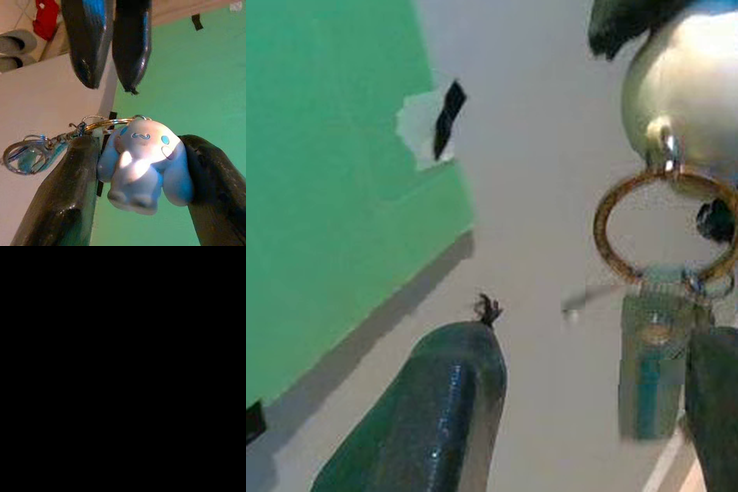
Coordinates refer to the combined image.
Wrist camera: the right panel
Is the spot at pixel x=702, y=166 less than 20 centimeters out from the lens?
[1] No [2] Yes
[2]
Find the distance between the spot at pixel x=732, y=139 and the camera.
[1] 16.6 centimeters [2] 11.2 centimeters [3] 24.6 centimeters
[2]
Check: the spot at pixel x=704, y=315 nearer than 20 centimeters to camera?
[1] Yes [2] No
[1]
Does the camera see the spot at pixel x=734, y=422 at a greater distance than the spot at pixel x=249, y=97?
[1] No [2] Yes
[1]
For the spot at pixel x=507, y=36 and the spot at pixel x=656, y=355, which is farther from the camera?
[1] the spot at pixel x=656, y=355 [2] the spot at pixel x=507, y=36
[2]
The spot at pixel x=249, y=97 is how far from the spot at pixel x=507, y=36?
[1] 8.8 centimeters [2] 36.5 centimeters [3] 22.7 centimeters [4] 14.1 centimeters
[3]
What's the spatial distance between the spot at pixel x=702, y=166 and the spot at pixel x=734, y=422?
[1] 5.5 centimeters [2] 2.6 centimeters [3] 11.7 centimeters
[1]
